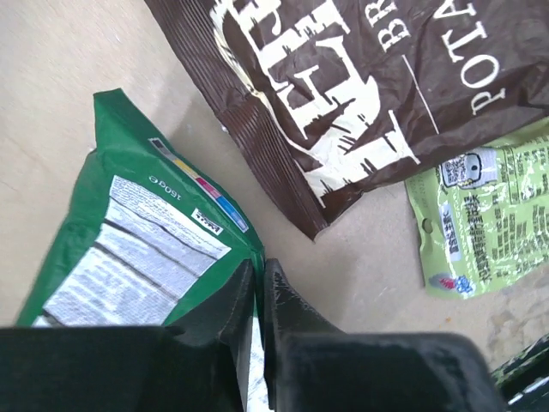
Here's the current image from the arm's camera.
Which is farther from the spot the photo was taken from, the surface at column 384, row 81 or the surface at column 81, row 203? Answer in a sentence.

For the surface at column 384, row 81 versus the surface at column 81, row 203, the deeper object is the surface at column 81, row 203.

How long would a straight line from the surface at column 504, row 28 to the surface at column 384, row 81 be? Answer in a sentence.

The straight-line distance between the surface at column 504, row 28 and the surface at column 384, row 81 is 4.4cm.

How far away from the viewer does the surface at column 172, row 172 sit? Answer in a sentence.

From the look of it, the surface at column 172, row 172 is 14.5cm from the camera.

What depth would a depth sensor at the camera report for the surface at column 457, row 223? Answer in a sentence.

The surface at column 457, row 223 sits 17.3cm from the camera.

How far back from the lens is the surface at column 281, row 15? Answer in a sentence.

The photo places the surface at column 281, row 15 at a depth of 13.4cm.

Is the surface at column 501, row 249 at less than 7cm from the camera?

No.

